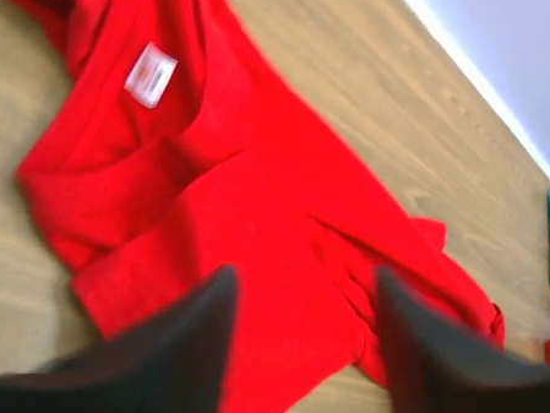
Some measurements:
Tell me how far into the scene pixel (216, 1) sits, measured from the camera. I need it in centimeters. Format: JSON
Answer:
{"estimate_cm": 32.4}
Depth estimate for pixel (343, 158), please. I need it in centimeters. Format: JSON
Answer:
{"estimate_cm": 34.7}
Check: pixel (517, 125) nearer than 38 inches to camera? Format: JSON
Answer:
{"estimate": true}
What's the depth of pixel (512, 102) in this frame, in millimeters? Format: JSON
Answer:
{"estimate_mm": 687}
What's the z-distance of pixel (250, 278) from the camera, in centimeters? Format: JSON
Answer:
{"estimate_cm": 28.0}
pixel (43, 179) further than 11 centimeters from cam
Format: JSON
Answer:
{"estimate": true}
